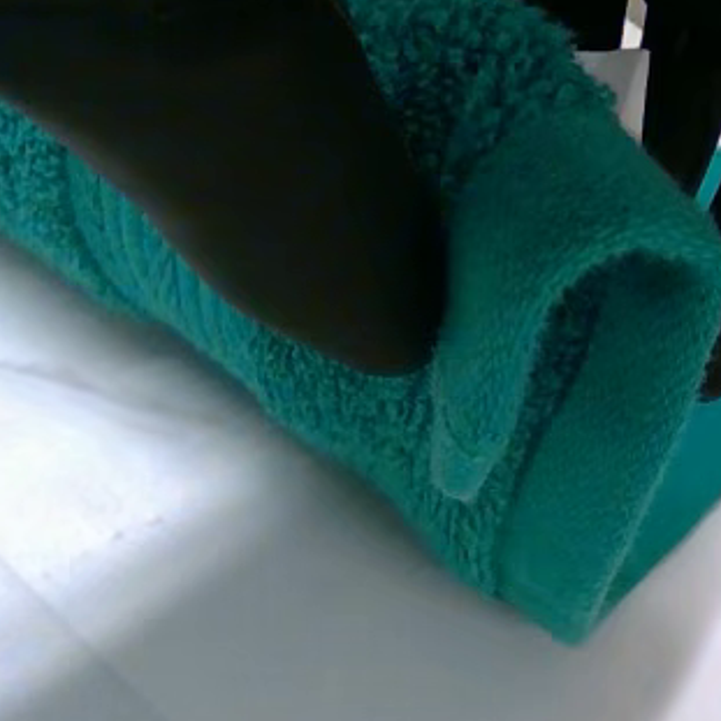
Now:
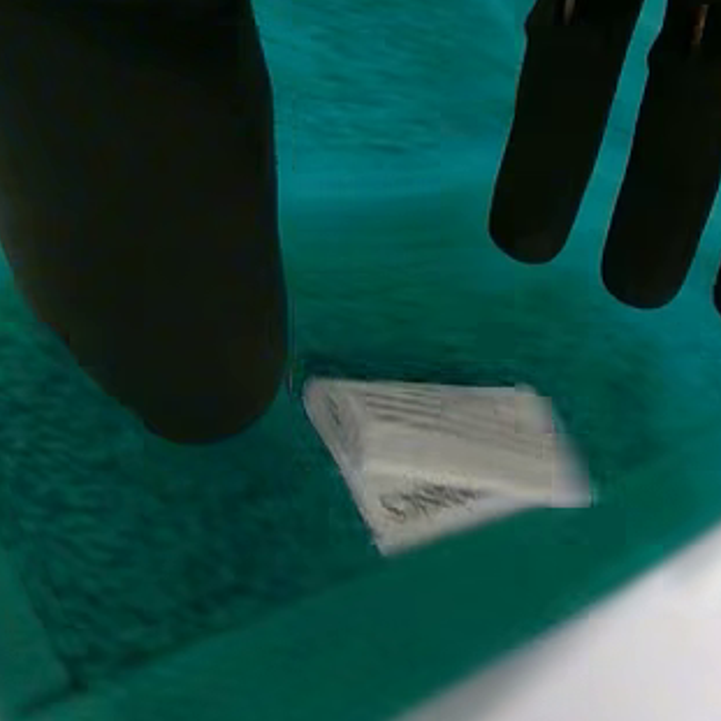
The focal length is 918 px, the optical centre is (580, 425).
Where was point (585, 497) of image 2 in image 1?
moved
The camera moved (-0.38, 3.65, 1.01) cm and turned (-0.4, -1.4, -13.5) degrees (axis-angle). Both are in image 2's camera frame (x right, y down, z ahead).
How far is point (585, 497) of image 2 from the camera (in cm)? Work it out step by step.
In image 1: it moved, so can't triangulate
Depth ≈ 17.4 cm
